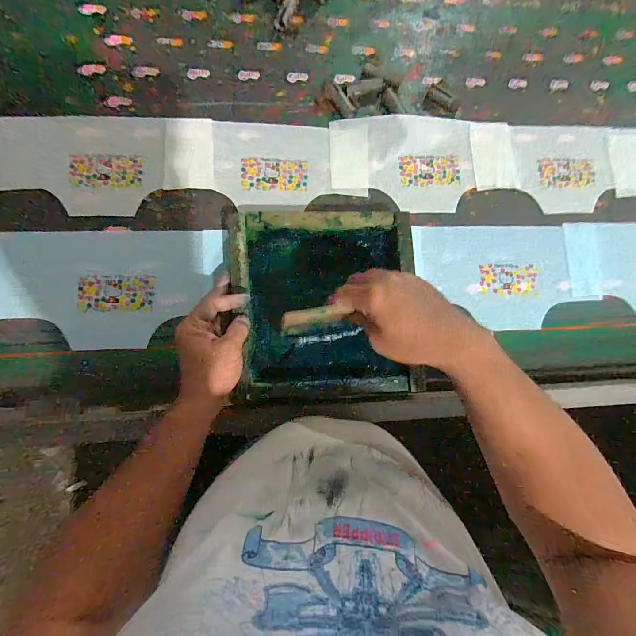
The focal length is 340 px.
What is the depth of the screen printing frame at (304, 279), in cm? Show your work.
Opposite edges: (228, 268), (414, 268)
Actual size ≈ 25.6 cm
Size in the image = 414 - 228 = 186 px
Distance = focal length × actual size / size in the image = 340 × 25.6 / 186 = 46.8 cm
